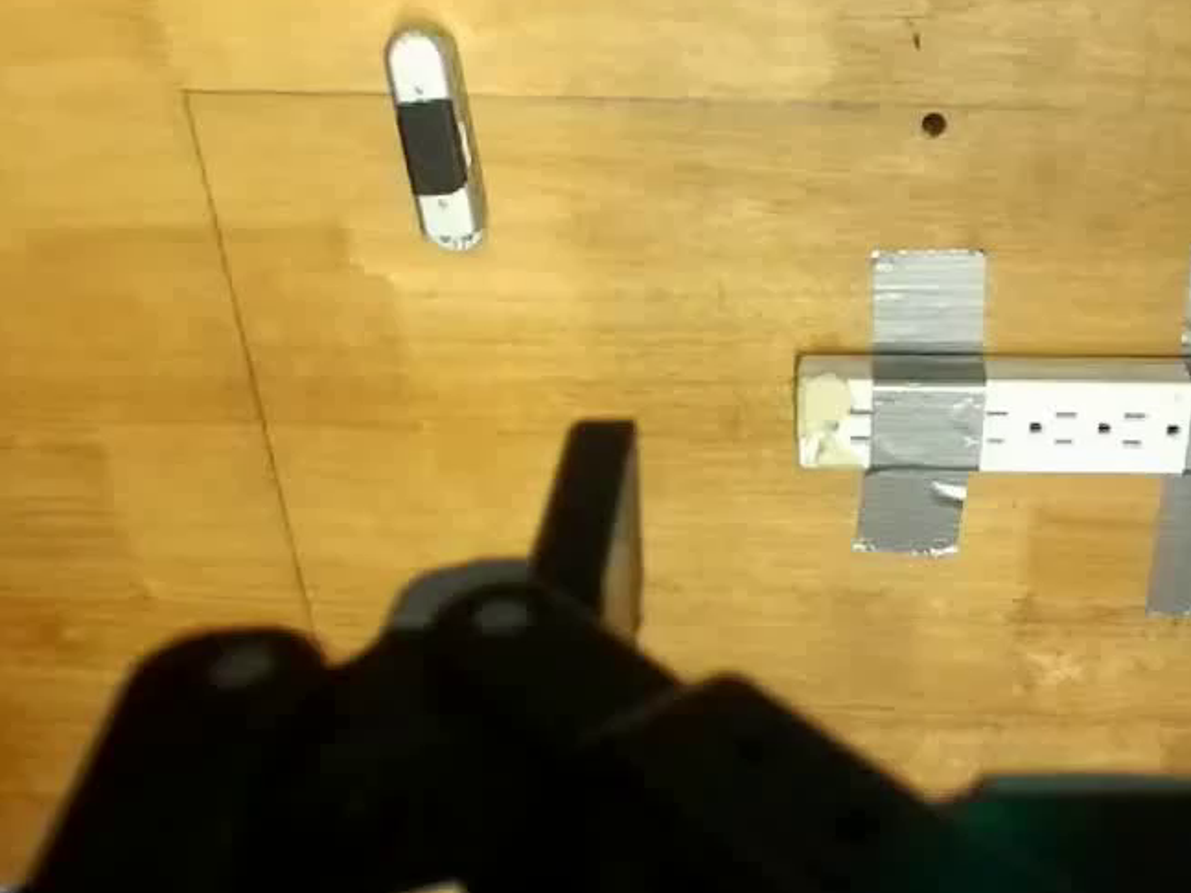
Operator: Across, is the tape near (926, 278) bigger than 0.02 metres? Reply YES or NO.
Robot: YES
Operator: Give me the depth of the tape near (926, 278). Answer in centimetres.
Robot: about 57.1 centimetres
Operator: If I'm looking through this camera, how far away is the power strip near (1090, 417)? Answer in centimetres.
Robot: about 56.7 centimetres
